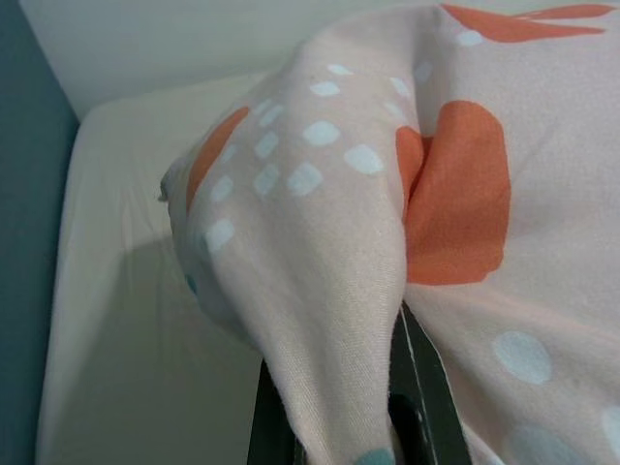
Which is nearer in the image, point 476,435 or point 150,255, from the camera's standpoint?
point 476,435

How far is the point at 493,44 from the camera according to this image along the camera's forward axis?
119 millimetres

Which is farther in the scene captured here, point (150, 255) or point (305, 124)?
point (150, 255)

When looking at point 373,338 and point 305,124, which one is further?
point 305,124

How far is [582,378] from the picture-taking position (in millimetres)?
75

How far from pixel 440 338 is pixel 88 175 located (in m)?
0.623

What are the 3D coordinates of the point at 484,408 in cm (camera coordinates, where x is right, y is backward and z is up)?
(3.4, -7.7, -3.5)

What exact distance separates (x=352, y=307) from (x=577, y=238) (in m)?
0.066

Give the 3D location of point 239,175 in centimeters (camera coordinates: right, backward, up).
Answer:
(-1.8, -9.7, 1.3)

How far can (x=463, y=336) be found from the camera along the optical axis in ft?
0.274

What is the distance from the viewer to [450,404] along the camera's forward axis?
0.219 feet

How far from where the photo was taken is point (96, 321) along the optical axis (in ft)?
1.354

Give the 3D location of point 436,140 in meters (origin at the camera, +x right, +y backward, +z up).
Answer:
(0.033, -0.106, 0.024)

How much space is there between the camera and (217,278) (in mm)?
78

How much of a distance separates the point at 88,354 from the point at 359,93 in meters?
0.397

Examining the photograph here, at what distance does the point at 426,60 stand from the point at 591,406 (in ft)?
0.327

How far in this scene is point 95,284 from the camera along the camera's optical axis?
1.464 ft

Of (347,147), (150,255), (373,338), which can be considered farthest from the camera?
(150,255)

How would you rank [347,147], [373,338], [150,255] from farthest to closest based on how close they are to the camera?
1. [150,255]
2. [347,147]
3. [373,338]

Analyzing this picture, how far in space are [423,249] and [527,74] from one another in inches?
2.35

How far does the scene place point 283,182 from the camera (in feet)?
0.282

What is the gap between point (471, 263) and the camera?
9.6 centimetres

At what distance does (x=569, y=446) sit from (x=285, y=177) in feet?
0.239
